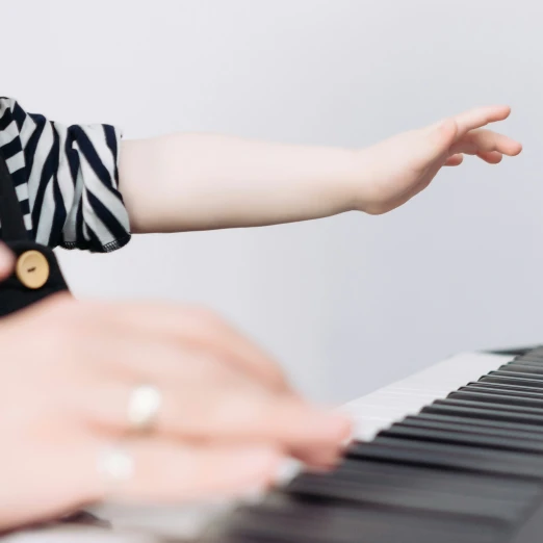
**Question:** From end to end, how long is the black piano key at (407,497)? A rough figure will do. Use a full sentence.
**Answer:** The real-world length of the black piano key at (407,497) comes to approximately 4 in.

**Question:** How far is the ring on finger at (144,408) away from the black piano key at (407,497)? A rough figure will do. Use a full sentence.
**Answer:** The real-world distance between the ring on finger at (144,408) and the black piano key at (407,497) is approximately 5 in.

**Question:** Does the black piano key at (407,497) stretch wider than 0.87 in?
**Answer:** No.

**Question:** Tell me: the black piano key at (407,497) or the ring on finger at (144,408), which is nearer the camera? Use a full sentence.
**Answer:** Comparing the black piano key at (407,497) with the ring on finger at (144,408), the nearer to the camera is the ring on finger.

